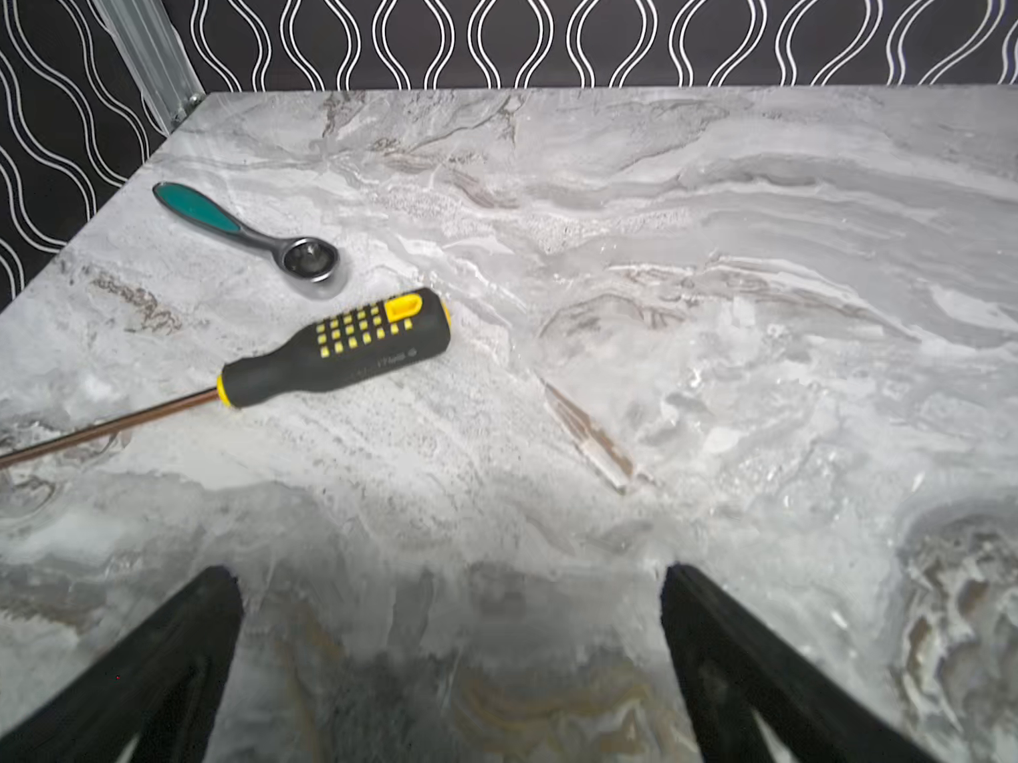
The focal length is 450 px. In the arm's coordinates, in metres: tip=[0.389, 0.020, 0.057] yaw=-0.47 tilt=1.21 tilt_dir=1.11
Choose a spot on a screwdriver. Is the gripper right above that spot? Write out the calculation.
Screwdriver: at (335, 353)
Spot straight below the gripper: (459, 644)
Offset right in the picture ≈ -0.048 m
Offset up in the picture ≈ 0.091 m
Picture right, in the arm's axes = (cos(yaw), sin(yaw)) = (cos(-0.47), sin(-0.47)) = (0.892, -0.453)
Picture up, in the arm's axes = (-sin(yaw), cos(yaw)) = (0.453, 0.892)
Move = offset right * picture right + offset up * picture up = -0.048 * (0.892, -0.453) + 0.091 * (0.453, 0.892) = (-0.002, 0.103) m
Goal = tip + move = (0.389, 0.020) + (-0.002, 0.103) = (0.387, 0.123) m
Distance to move = sqrt((-0.002)^2 + 0.103^2) = 0.103 m
Lined up (within 0.02 m)? 0.103 >= 0.02, so no
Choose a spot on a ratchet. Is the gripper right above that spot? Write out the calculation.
Ratchet: at (250, 239)
Spot straight below the gripper: (459, 644)
Offset right in the picture ≈ -0.114 m
Offset up in the picture ≈ 0.182 m
Picture right, in the arm's axes = (cos(yaw), sin(yaw)) = (cos(-0.47), sin(-0.47)) = (0.892, -0.453)
Picture up, in the arm's axes = (-sin(yaw), cos(yaw)) = (0.453, 0.892)
Move = offset right * picture right + offset up * picture up = -0.114 * (0.892, -0.453) + 0.182 * (0.453, 0.892) = (-0.019, 0.214) m
Goal = tip + move = (0.389, 0.020) + (-0.019, 0.214) = (0.370, 0.234) m
Distance to move = sqrt((-0.019)^2 + 0.214^2) = 0.215 m
Lined up (within 0.02 m)? 0.215 >= 0.02, so no
